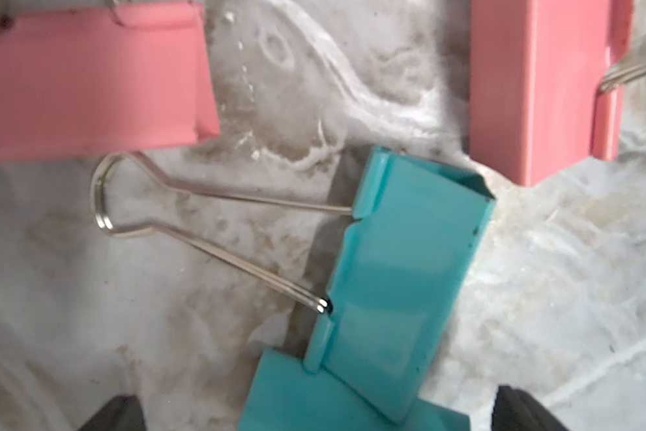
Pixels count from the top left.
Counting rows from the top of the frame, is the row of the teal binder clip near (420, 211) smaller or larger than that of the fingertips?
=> Smaller.
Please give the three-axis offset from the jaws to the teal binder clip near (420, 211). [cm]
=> Right by 2.0 centimeters, up by 4.1 centimeters and forward by 1.2 centimeters.
